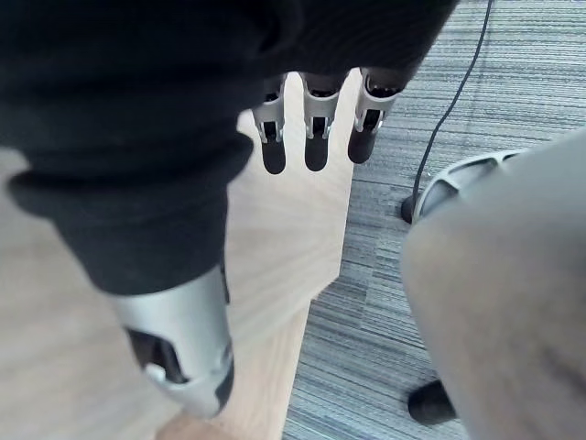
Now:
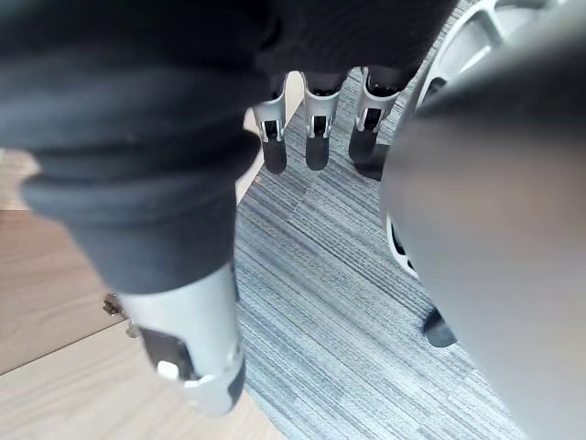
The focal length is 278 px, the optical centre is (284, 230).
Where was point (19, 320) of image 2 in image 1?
out of view
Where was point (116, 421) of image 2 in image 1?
out of view
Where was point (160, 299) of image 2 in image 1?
on the gripper
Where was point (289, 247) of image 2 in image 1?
[374, 355]
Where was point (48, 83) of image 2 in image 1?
on the gripper
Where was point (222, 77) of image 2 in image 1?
on the gripper
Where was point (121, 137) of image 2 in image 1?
on the gripper
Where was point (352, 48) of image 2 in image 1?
on the gripper
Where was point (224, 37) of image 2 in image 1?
on the gripper
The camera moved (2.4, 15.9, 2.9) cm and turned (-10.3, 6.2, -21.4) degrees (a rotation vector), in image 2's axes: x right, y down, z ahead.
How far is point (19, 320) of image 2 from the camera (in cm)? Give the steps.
Match in image 1: out of view, so can't triangulate
Estimated depth ≈ 39.3 cm
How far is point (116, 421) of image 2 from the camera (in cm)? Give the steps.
Match in image 1: out of view, so can't triangulate
Estimated depth ≈ 38.7 cm
